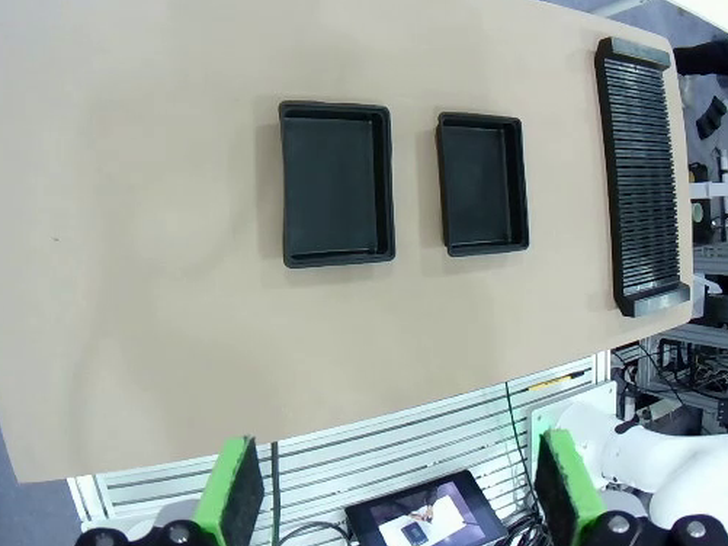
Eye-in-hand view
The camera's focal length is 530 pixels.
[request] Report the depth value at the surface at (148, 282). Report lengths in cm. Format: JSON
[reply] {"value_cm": 55.5}
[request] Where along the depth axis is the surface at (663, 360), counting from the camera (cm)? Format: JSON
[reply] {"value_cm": 199.2}
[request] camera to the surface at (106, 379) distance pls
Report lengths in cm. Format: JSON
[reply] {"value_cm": 54.1}
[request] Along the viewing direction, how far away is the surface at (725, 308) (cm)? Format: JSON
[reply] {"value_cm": 182.4}
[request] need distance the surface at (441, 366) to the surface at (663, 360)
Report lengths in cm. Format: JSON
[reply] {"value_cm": 176.2}
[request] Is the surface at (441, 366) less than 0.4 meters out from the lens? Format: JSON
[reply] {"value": false}
